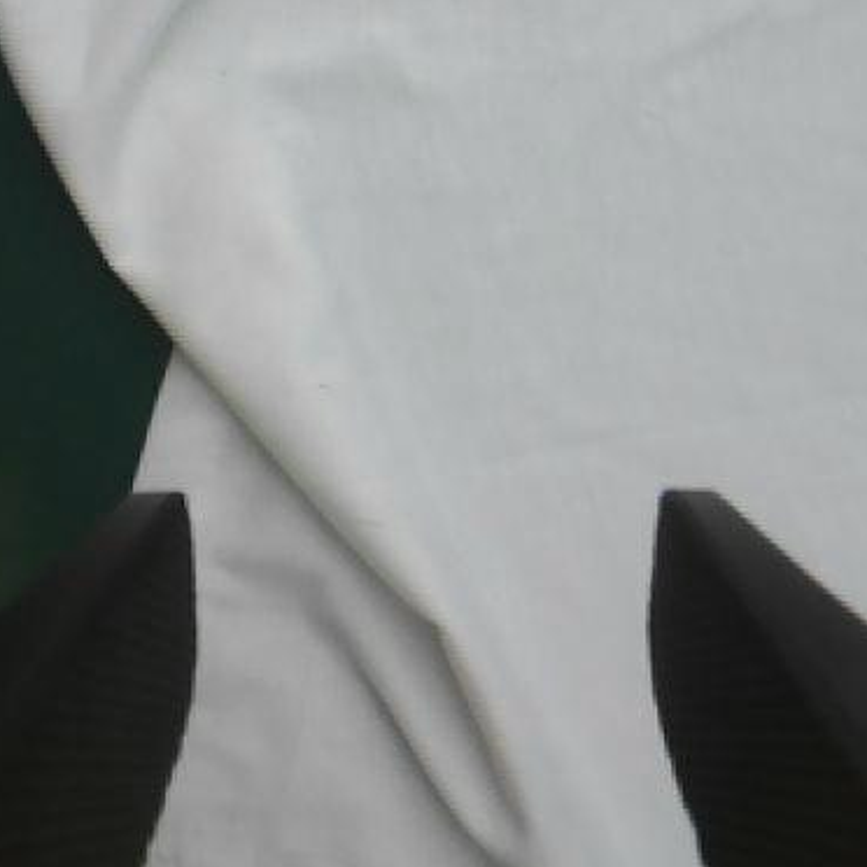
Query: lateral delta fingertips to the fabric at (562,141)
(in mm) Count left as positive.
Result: -38
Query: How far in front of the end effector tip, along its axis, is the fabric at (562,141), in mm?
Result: 200
